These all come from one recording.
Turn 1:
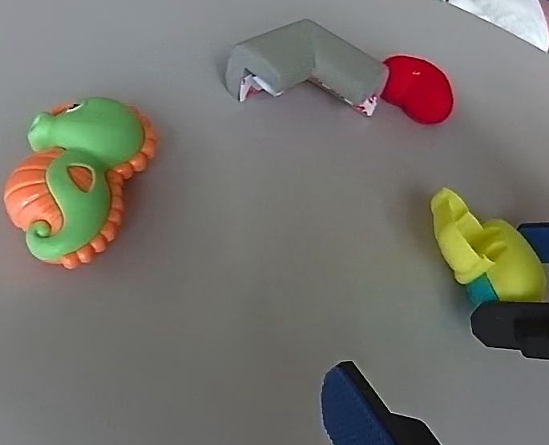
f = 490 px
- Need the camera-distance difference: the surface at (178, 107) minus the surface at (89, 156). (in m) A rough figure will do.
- 0.07m
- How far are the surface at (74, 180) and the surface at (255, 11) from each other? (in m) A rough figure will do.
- 0.21m
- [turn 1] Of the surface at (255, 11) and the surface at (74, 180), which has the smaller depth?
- The surface at (74, 180)
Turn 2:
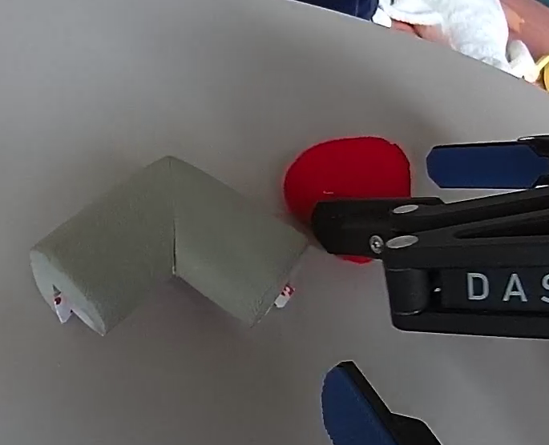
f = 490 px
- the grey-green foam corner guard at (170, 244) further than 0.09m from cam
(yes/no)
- Yes
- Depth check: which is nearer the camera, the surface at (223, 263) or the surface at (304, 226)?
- The surface at (223, 263)
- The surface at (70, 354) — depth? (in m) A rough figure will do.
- 0.14m
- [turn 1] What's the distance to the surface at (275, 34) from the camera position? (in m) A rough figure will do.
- 0.24m
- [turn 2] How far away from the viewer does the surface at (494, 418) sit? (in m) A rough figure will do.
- 0.16m
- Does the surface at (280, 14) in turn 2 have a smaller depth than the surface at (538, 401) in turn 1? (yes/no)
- No
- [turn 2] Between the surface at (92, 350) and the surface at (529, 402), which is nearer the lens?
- The surface at (92, 350)
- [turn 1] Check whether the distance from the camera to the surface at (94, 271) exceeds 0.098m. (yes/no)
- Yes
